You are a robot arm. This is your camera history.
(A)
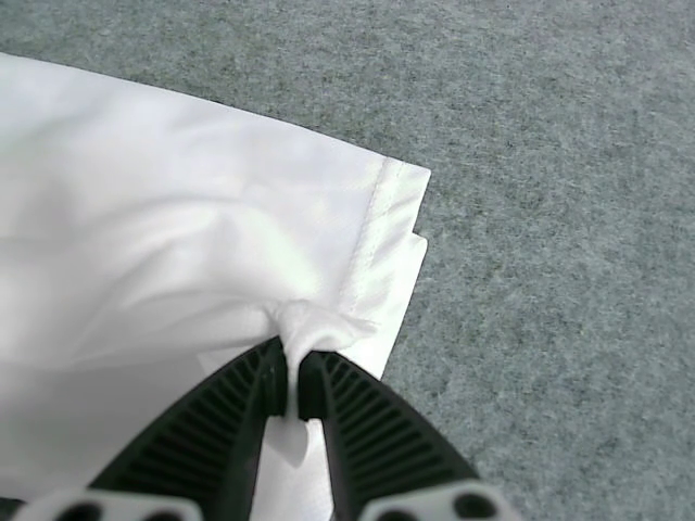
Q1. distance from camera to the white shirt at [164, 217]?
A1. 184 mm

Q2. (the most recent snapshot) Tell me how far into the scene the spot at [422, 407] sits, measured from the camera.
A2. 175 mm

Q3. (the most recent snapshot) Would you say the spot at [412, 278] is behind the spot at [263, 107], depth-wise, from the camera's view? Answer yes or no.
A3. No

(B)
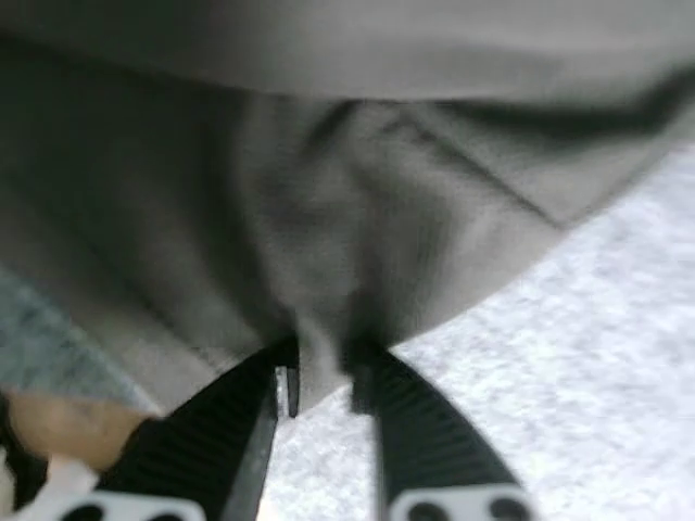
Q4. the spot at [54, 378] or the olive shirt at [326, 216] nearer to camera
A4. The olive shirt at [326, 216]

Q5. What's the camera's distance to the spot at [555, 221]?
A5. 107 mm

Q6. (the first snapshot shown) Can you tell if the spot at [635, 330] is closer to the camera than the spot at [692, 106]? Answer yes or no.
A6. Yes

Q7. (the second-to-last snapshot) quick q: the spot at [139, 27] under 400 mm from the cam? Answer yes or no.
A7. Yes

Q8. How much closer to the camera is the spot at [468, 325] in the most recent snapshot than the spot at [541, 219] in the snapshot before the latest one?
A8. 102 mm

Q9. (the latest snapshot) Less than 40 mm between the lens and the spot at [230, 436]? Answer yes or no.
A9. No

